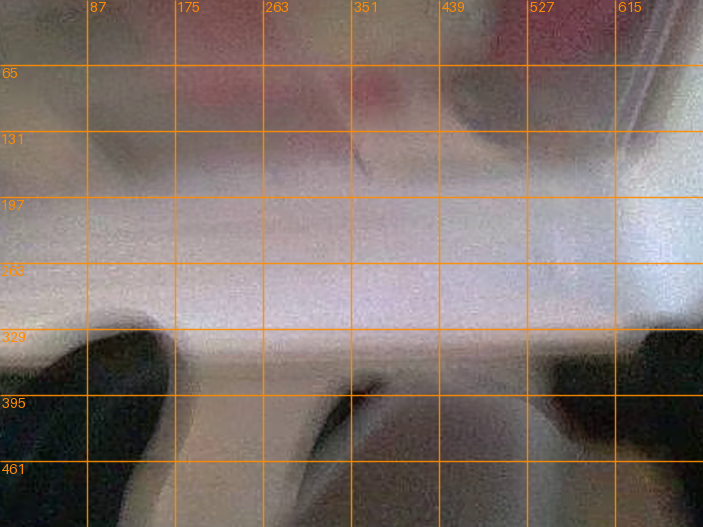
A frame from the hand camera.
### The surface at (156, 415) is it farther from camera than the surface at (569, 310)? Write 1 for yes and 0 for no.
0

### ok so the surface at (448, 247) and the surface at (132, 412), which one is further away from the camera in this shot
the surface at (448, 247)

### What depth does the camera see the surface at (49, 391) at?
7.5 cm

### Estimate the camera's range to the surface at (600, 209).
48.3 cm

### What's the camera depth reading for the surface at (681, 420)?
8.9 cm

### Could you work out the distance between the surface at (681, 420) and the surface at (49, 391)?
7.7 cm

